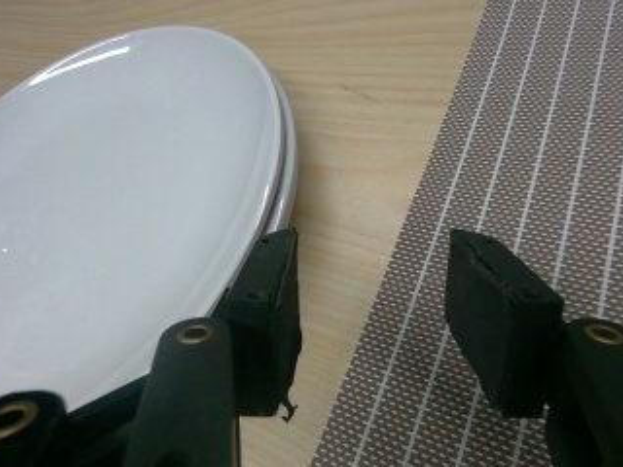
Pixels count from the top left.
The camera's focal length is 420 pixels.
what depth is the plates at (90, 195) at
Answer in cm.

approx. 20.7 cm

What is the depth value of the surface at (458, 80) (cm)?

approx. 17.4 cm

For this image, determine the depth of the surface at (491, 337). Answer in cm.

approx. 7.3 cm

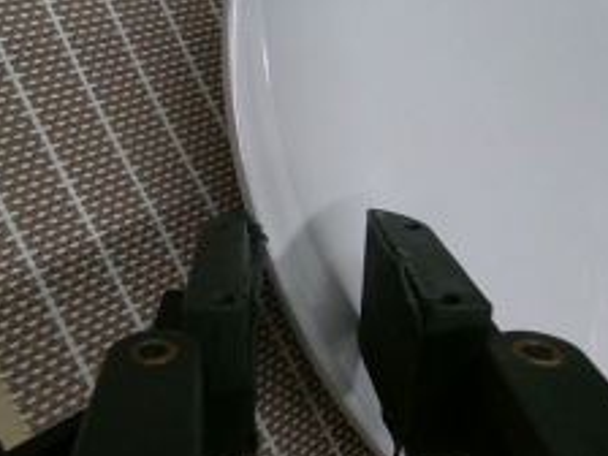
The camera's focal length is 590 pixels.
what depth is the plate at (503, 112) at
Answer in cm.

approx. 17.2 cm

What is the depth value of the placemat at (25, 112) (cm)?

approx. 10.9 cm

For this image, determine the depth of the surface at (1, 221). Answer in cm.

approx. 10.1 cm

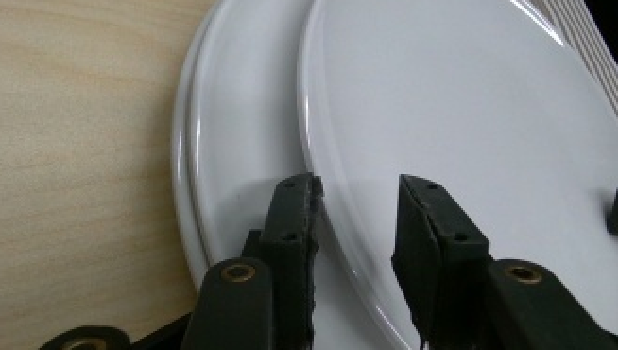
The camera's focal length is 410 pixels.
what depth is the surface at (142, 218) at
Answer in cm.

approx. 10.5 cm

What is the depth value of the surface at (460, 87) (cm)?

approx. 19.2 cm

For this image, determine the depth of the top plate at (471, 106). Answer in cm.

approx. 19.3 cm

